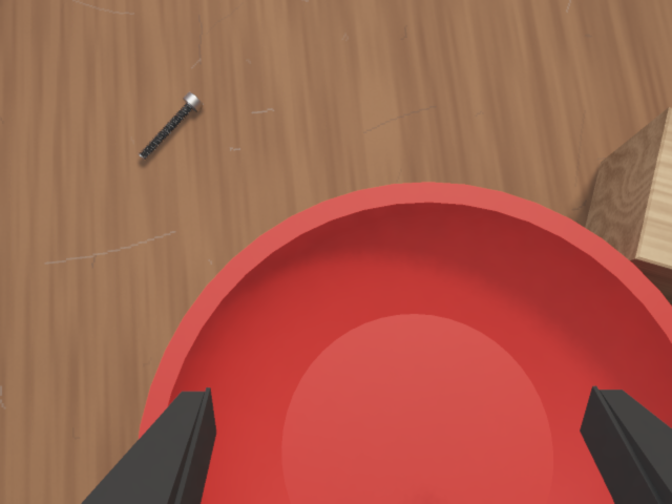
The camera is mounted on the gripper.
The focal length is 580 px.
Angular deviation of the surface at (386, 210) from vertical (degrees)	7
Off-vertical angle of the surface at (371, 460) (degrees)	90
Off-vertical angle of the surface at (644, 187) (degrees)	0
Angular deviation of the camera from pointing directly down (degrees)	11
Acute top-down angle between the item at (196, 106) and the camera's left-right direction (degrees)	50
